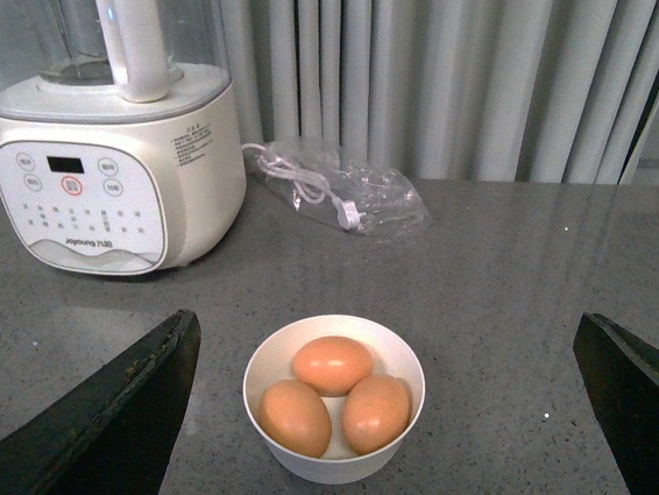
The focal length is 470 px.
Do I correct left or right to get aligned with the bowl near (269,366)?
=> left
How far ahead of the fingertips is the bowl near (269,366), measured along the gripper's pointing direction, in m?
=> 0.155 m
